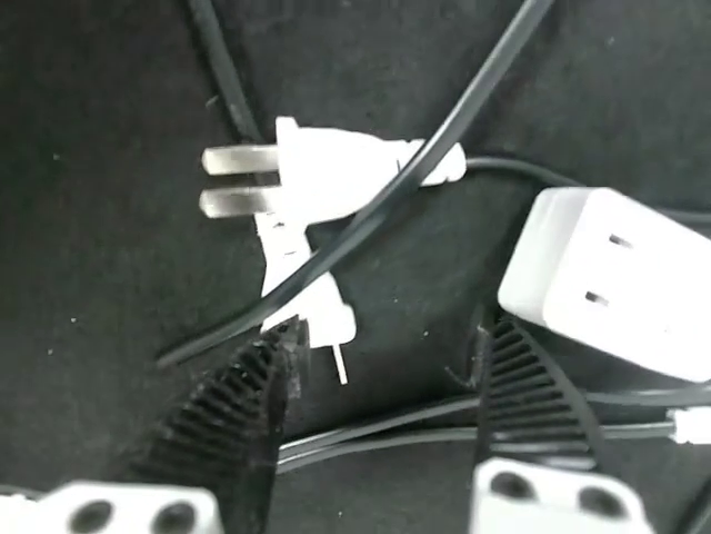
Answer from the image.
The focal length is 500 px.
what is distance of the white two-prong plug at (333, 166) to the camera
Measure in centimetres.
10.2
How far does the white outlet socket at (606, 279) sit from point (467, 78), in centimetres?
4.8
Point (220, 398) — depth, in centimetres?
9.8
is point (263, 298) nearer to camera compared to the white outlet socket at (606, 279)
no
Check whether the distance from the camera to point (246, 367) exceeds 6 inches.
no
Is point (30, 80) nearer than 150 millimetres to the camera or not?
yes
